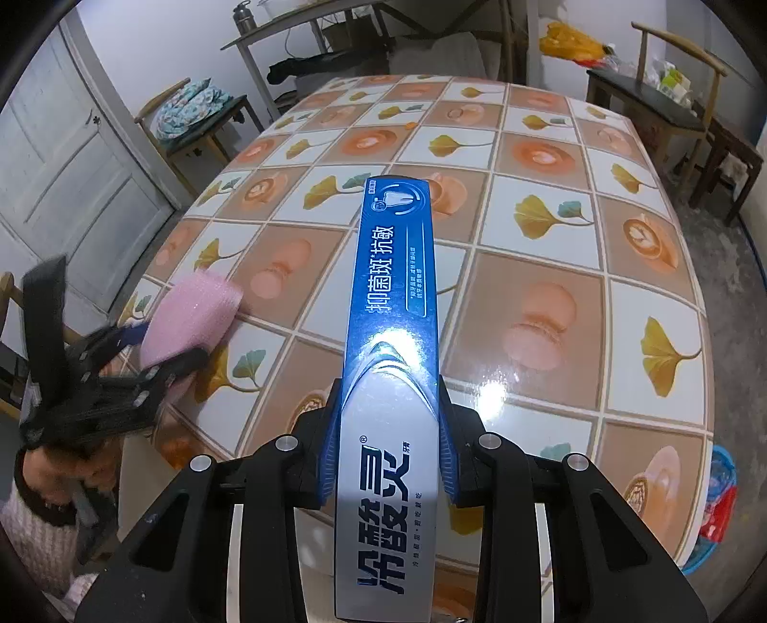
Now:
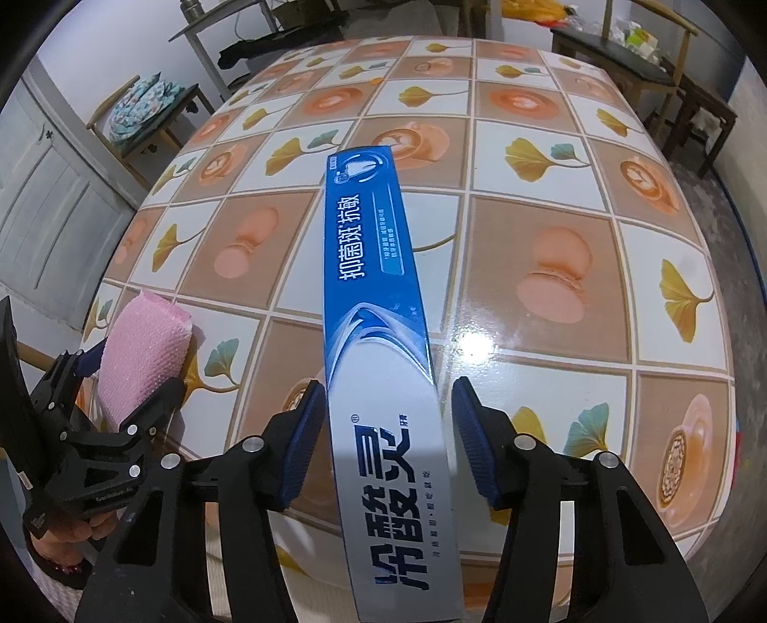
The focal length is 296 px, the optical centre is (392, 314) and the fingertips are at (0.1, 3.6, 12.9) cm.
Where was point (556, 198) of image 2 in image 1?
[554, 255]
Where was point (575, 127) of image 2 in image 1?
[586, 183]
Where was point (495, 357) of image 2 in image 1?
[474, 393]
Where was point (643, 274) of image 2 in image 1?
[624, 331]
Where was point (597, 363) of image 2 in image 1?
[565, 407]
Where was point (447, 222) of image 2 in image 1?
[451, 273]
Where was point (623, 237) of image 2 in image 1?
[612, 295]
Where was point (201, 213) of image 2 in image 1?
[242, 233]
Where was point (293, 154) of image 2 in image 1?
[329, 192]
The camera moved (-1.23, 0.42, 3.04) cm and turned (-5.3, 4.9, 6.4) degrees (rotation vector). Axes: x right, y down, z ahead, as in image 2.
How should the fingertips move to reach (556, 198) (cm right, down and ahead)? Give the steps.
In image 1: (554, 255)
Lens distortion: too large to triangulate
Depth by eye ≈ 15.6 cm
Right of the camera ≈ 10.4 cm
Down from the camera ≈ -7.4 cm
From the fingertips = (right, down, depth) - fingertips = (10.4, -7.4, 15.6) - (0.1, 3.6, 12.9) = (10.3, -11.0, 2.7) cm
Between the fingers? no
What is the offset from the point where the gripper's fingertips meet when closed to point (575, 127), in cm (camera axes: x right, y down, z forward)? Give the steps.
In image 1: (586, 183)
Lens distortion: too large to triangulate
Depth by eye ≈ 18.2 cm
Right of the camera ≈ 16.0 cm
Down from the camera ≈ -16.4 cm
From the fingertips = (right, down, depth) - fingertips = (16.0, -16.4, 18.2) - (0.1, 3.6, 12.9) = (15.9, -20.0, 5.3) cm
Between the fingers? no
